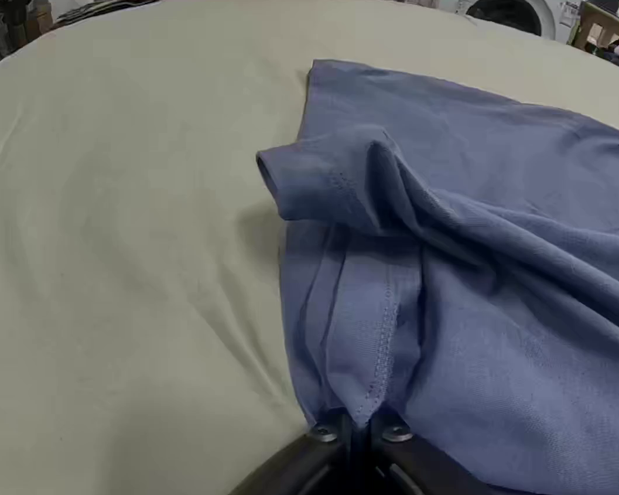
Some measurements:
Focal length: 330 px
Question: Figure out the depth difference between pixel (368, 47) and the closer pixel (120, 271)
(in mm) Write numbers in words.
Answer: One hundred eighty-four millimetres

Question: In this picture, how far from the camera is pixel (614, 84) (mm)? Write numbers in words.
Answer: Four hundred thirty-six millimetres

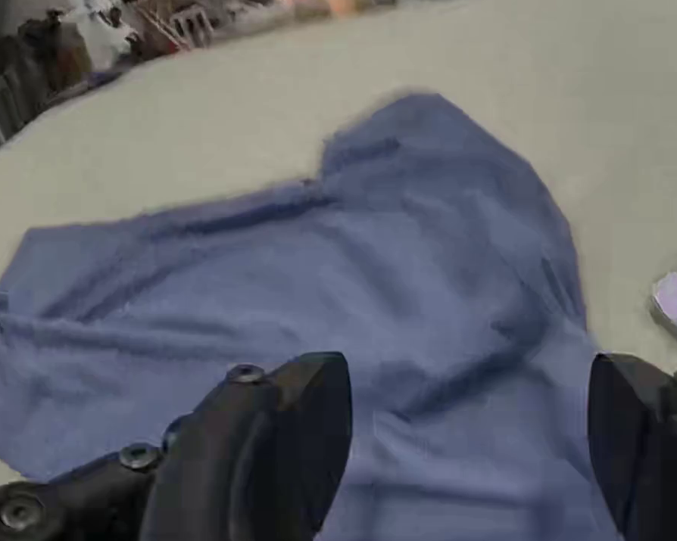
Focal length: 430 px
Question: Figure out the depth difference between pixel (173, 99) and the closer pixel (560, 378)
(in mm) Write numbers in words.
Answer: Six hundred twelve millimetres

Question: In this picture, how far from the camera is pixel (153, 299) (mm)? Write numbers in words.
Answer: Three hundred seventy-nine millimetres

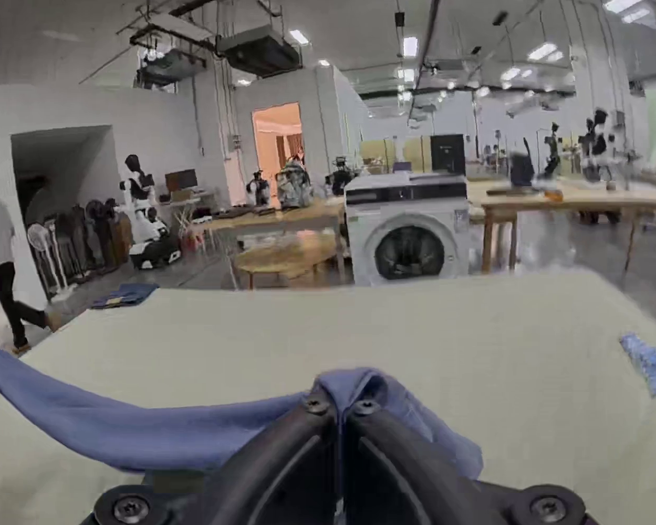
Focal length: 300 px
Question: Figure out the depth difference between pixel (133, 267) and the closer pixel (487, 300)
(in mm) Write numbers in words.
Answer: Three thousand one hundred forty-three millimetres

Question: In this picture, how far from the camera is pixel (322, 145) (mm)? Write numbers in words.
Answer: Six thousand sixty-six millimetres

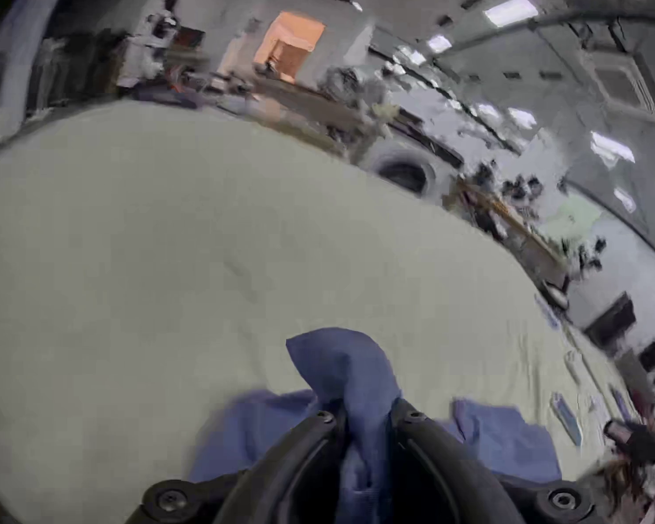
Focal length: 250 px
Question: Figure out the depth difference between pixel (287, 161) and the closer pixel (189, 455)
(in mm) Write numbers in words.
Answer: Five hundred forty-seven millimetres

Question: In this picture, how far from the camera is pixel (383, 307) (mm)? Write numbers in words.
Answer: Three hundred sixty-eight millimetres

